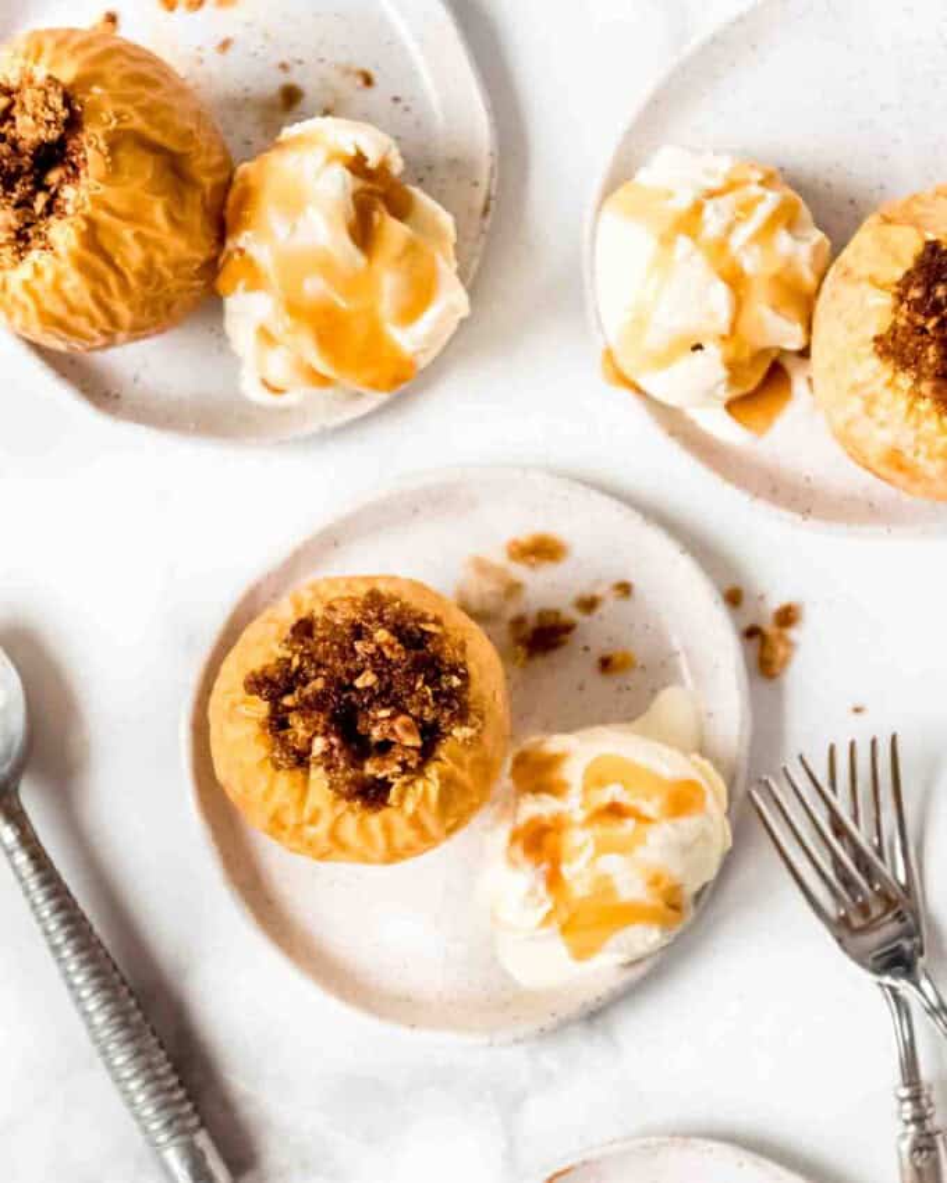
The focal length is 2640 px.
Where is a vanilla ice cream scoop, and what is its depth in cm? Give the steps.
Pixel: (605, 844)
Edge pixels: (521, 983), (691, 699)
Size in the image = √((691 − 521)² + (983 − 699)²) = 331 px
Real size ≈ 8.8 cm
Distance from the camera = focal length × real size / size in the image = 2640 × 8.8 / 331 = 70.2 cm
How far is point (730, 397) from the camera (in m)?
0.709
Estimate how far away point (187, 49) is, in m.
0.725
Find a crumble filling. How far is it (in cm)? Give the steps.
Pixel: (364, 693)
Edge pixels: (266, 729), (464, 654)
Size in the image = √((464 − 266)² + (729 − 654)²) = 212 px
Real size ≈ 5.4 cm
Distance from the camera = focal length × real size / size in the image = 2640 × 5.4 / 212 = 67.2 cm
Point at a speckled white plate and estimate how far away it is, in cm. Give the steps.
Pixel: (435, 894)
Edge pixels: (339, 998), (606, 497)
Size in the image = √((606 − 339)² + (998 − 497)²) = 568 px
Real size ≈ 15.6 cm
Distance from the camera = focal length × real size / size in the image = 2640 × 15.6 / 568 = 72.5 cm
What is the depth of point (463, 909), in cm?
72.7
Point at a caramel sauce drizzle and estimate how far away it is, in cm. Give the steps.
Pixel: (323, 274)
Edge pixels: (265, 155), (401, 383)
Size in the image = √((401 − 265)² + (383 − 155)²) = 265 px
Real size ≈ 7.0 cm
Distance from the camera = focal length × real size / size in the image = 2640 × 7.0 / 265 = 69.7 cm
